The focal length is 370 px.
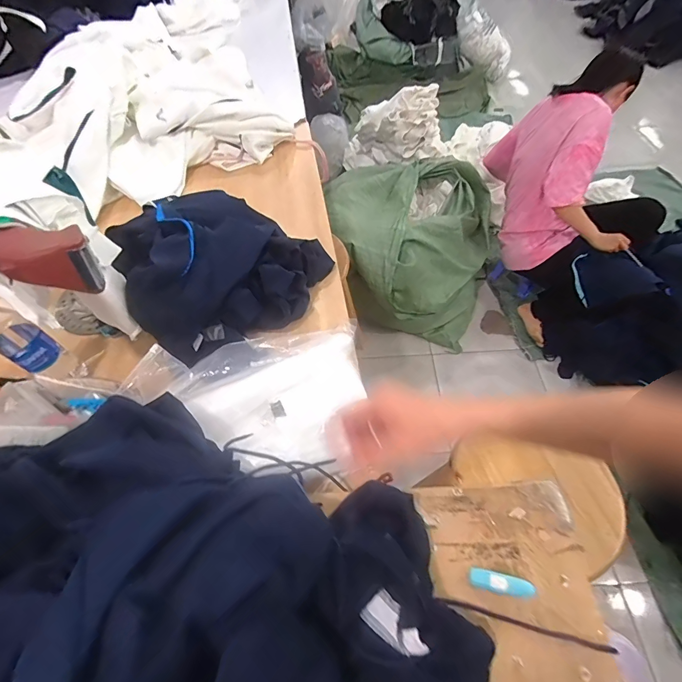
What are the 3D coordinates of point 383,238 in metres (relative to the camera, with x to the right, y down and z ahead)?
(0.145, -0.350, 1.244)

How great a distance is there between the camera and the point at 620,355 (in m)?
1.292

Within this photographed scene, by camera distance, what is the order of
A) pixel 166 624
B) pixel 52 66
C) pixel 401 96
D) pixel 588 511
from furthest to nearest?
pixel 401 96 > pixel 52 66 > pixel 588 511 > pixel 166 624

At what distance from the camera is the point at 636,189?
1849 millimetres

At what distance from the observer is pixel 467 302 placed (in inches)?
58.07

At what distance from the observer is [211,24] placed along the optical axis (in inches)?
58.24

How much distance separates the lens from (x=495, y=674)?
37.5 centimetres

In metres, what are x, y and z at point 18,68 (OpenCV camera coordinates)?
(-1.105, -0.934, 1.253)

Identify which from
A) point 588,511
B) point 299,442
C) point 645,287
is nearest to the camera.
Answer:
point 299,442

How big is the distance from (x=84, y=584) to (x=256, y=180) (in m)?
0.891

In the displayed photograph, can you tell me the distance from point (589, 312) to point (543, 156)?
0.553 m

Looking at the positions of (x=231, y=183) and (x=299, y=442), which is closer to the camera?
(x=299, y=442)

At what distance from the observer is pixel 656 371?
4.123 ft

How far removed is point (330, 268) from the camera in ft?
2.501

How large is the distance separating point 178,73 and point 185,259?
919mm

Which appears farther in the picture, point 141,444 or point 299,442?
point 299,442

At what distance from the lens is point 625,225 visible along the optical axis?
128.0 cm

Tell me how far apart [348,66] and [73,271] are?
2.697 meters

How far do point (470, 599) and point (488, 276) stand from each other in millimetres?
1470

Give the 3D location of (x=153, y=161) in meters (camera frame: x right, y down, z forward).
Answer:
(-0.477, -0.454, 0.928)

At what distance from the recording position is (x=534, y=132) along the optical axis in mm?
1182

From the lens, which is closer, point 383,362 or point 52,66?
point 52,66

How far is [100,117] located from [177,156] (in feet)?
0.556
